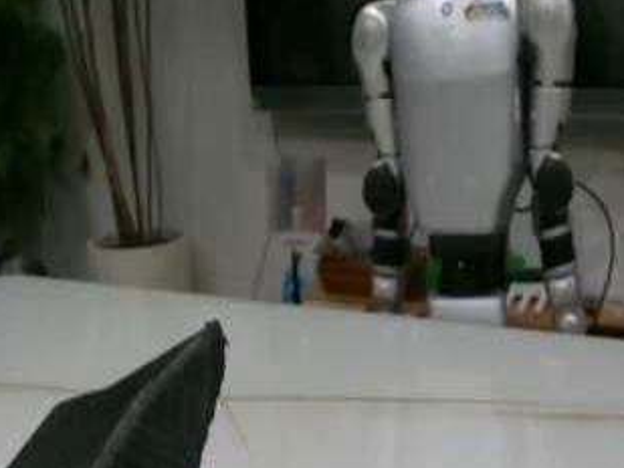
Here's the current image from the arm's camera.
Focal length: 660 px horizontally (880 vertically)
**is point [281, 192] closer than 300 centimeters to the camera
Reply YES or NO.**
YES

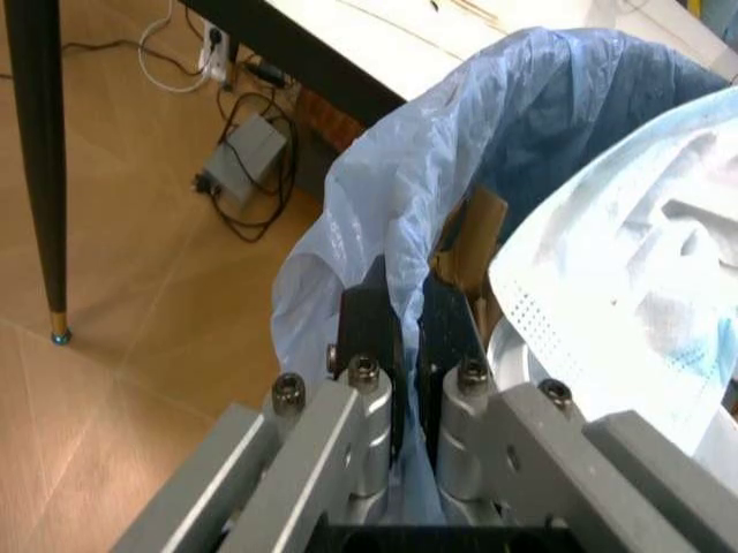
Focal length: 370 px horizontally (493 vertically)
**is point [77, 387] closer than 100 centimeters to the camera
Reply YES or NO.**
YES

